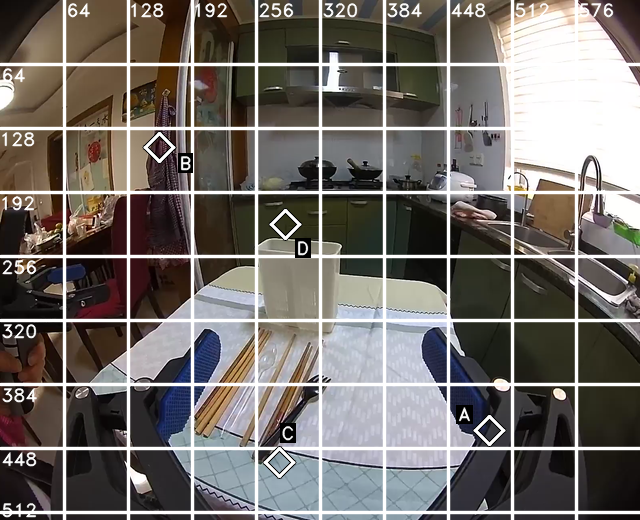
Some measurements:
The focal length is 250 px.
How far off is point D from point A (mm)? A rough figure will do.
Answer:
Approx. 1877 millimeters
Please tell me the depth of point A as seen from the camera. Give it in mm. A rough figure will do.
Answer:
Approx. 42 millimeters
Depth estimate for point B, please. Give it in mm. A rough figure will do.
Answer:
Approx. 1058 millimeters
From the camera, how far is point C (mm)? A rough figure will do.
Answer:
Approx. 212 millimeters
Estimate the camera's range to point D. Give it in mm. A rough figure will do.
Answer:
Approx. 1866 millimeters
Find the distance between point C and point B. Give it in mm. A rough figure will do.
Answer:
Approx. 1476 millimeters
